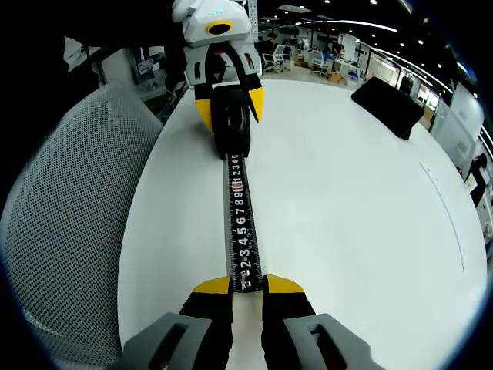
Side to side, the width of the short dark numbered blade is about 22 mm.
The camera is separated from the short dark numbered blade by 131 mm.
